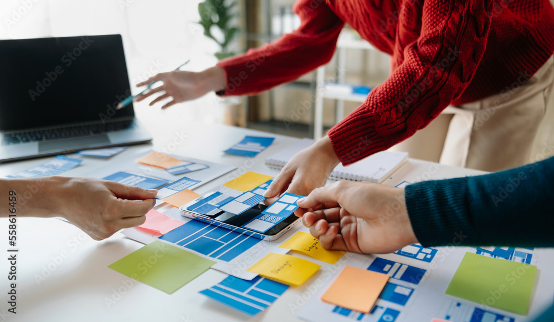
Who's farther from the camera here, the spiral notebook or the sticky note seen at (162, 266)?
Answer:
the spiral notebook
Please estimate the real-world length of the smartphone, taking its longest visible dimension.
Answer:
5.5 in
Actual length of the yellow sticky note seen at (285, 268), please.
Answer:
2.8 in
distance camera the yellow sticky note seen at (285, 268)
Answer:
22.7 in
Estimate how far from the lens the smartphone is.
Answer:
25.9 in
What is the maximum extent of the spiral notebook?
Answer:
7.9 in
